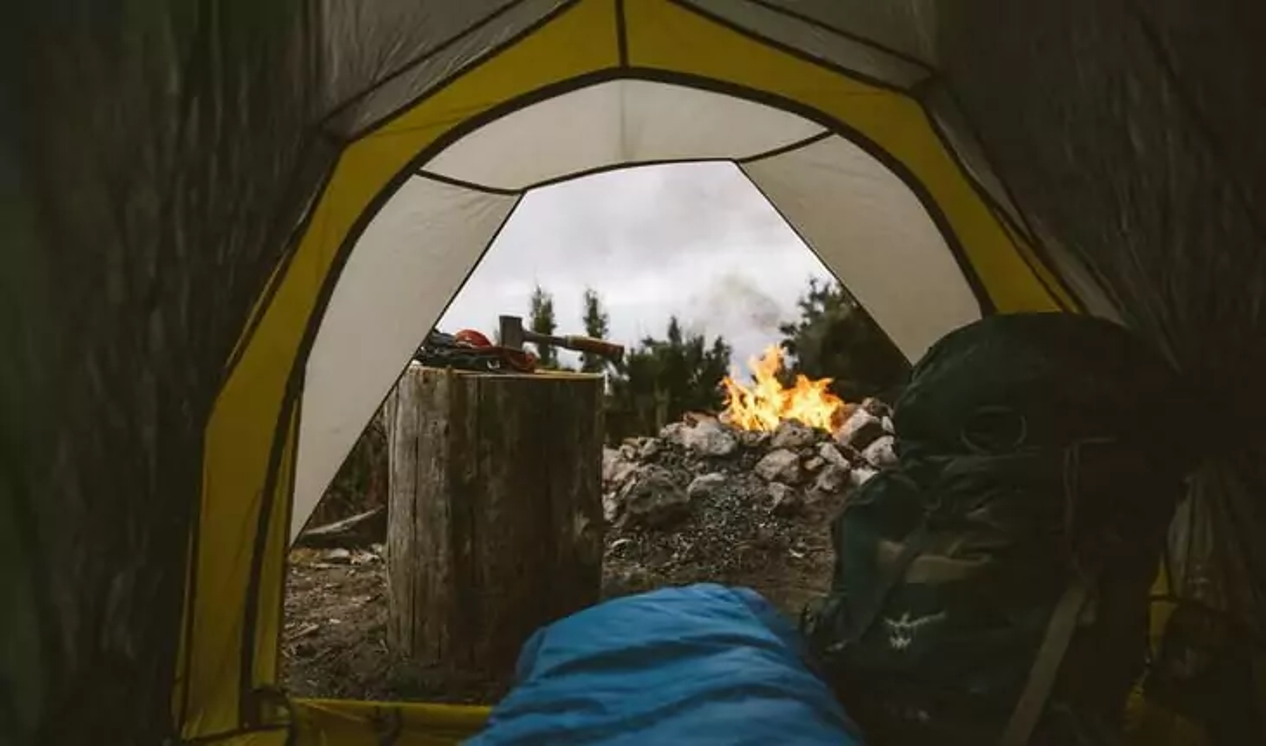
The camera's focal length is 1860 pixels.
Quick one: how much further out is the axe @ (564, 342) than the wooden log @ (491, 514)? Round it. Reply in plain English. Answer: By about 0.7 meters.
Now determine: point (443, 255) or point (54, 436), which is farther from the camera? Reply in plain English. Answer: Point (443, 255) is further.
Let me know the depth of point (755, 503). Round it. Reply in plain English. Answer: The camera is 6.0 meters from point (755, 503).
